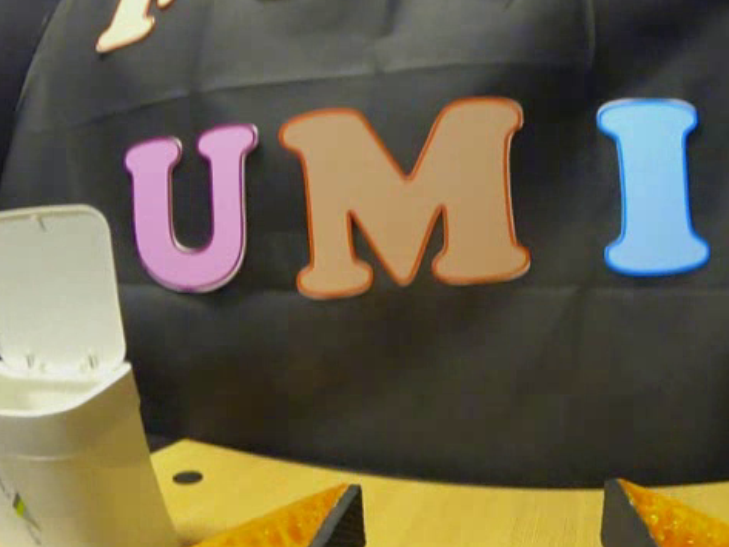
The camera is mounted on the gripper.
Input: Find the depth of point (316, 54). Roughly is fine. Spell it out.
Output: Seventy-seven centimetres.
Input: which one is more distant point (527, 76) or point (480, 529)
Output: Point (527, 76).
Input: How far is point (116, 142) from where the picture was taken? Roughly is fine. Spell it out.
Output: Ninety-one centimetres.
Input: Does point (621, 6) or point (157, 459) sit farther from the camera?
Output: Point (157, 459).
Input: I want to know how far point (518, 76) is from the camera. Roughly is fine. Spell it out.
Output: Sixty-six centimetres.
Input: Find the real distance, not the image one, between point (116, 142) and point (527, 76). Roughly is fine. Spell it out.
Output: Seventy-eight centimetres.
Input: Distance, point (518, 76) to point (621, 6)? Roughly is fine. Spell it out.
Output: Twenty-two centimetres.
